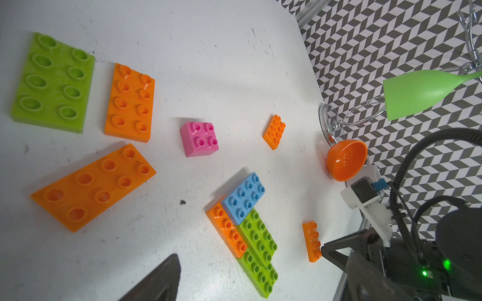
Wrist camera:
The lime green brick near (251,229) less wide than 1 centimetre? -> no
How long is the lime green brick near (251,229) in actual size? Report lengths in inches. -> roughly 2.4 inches
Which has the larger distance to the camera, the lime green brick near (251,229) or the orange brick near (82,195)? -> the lime green brick
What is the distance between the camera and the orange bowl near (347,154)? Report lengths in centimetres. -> roughly 45.5 centimetres
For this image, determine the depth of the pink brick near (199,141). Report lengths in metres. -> roughly 0.183 metres
